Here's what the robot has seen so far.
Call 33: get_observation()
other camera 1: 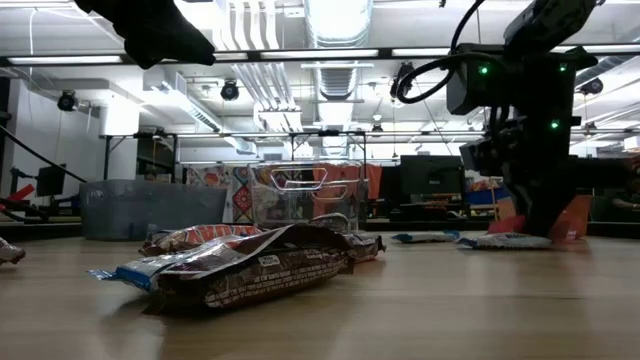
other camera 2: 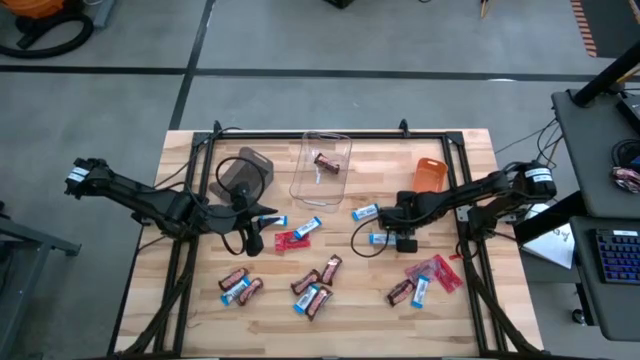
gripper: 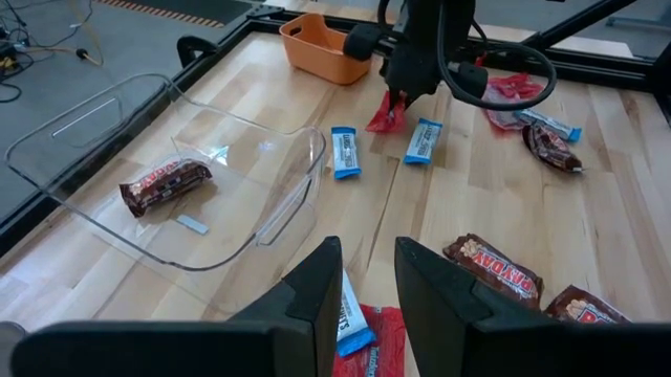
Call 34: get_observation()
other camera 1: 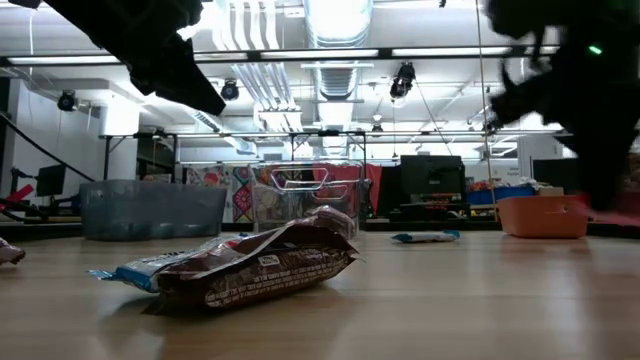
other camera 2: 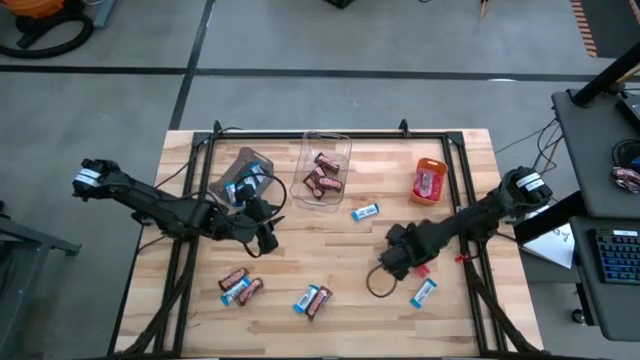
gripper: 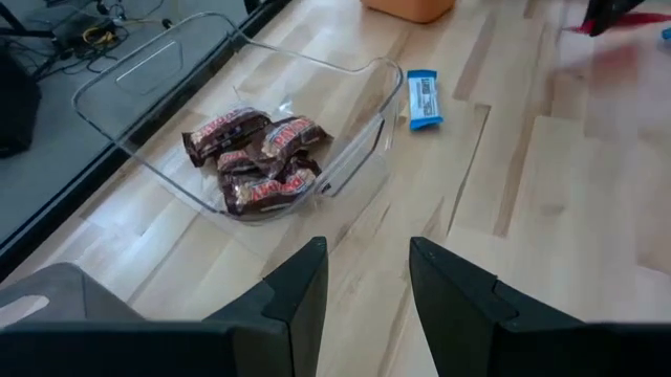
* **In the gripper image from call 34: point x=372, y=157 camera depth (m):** 0.343
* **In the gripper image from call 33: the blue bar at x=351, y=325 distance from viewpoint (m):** 0.285
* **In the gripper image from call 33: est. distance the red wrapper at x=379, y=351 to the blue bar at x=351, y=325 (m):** 0.031
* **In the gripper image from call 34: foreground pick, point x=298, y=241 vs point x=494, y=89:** point x=298, y=241
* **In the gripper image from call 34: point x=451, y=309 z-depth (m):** 0.076
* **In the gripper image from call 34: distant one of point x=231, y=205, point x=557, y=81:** point x=557, y=81
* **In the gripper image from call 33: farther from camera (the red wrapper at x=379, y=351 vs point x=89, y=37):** point x=89, y=37
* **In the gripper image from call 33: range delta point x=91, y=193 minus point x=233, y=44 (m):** -0.237
